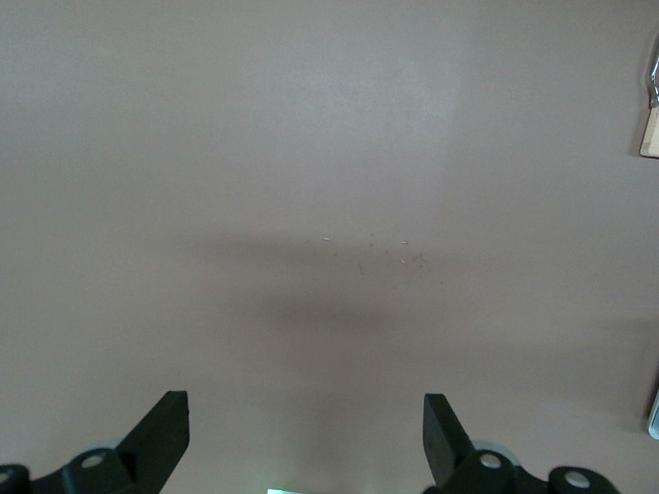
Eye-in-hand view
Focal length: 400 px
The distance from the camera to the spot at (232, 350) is 60.5 cm.
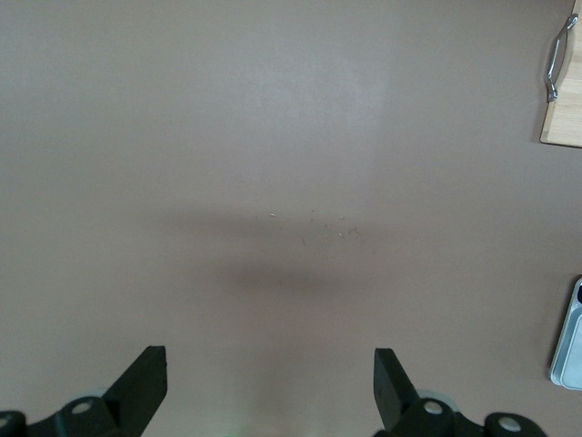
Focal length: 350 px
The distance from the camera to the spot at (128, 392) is 11.7 cm.
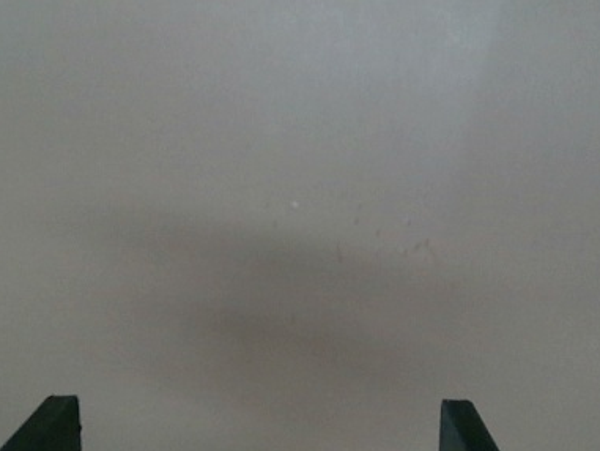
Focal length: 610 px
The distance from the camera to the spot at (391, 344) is 62.2 cm.
